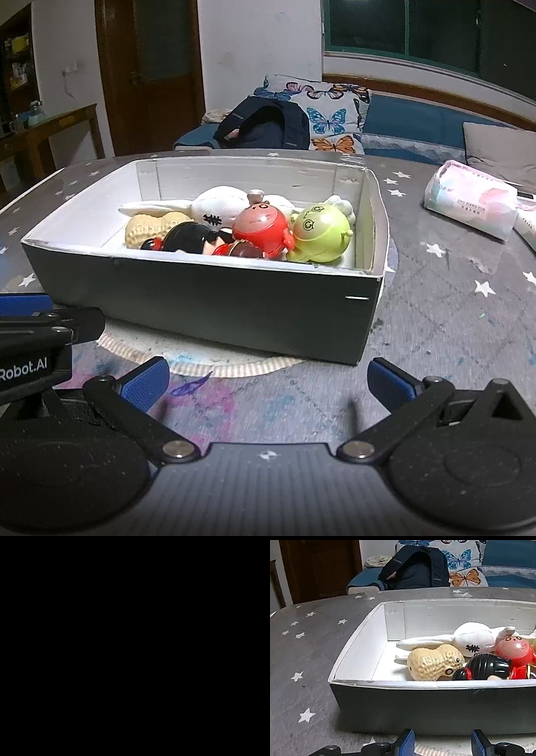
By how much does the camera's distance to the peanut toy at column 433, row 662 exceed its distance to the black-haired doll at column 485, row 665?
~4.2 centimetres
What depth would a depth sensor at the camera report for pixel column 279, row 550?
~201.8 centimetres
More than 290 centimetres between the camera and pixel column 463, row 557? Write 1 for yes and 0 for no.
0
